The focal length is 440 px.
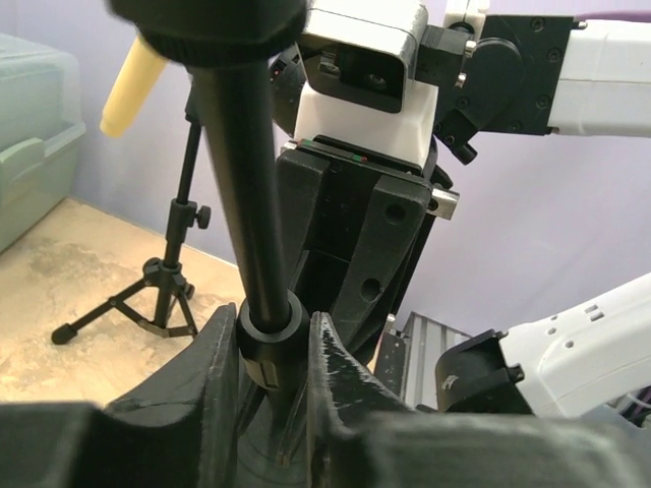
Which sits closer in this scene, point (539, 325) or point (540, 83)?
point (540, 83)

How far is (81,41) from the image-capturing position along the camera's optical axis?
2.101ft

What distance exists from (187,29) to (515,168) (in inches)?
22.42

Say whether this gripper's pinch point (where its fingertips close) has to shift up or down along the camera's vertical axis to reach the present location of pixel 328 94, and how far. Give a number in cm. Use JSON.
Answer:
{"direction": "up", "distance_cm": 8.8}

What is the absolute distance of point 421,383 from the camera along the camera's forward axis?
53.4 cm

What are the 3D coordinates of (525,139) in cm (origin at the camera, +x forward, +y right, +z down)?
(54.3, 24.0, -12.6)

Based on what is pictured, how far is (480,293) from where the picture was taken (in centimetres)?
62.8

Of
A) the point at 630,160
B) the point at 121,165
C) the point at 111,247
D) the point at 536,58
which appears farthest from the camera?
the point at 121,165

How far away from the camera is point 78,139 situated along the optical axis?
620 millimetres

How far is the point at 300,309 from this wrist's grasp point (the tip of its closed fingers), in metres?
0.025

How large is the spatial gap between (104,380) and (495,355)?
1.109ft

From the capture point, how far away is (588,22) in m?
0.225

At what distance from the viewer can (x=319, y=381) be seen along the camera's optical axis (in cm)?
8.5

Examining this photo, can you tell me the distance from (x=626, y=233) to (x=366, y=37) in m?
0.539

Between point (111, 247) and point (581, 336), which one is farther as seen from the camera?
point (111, 247)

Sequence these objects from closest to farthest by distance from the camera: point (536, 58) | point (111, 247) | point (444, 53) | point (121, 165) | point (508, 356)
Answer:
point (444, 53) → point (536, 58) → point (508, 356) → point (111, 247) → point (121, 165)

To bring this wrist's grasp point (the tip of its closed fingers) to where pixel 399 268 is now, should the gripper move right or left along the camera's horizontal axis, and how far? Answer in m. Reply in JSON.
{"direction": "right", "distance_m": 0.048}

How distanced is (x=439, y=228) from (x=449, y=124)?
38.6 cm

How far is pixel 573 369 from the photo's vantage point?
0.995ft

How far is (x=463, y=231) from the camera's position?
59.6 cm

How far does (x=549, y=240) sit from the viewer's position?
579mm

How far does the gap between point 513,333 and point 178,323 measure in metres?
0.335

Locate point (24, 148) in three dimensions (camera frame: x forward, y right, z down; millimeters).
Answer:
(453, -326, -103)

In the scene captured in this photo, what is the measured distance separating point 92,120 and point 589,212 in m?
0.728

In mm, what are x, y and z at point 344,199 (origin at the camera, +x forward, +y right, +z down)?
(186, 8, -19)

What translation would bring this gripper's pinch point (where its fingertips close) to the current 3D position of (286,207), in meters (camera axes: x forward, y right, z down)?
(0.036, -0.001, -0.040)

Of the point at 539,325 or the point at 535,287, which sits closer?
the point at 539,325
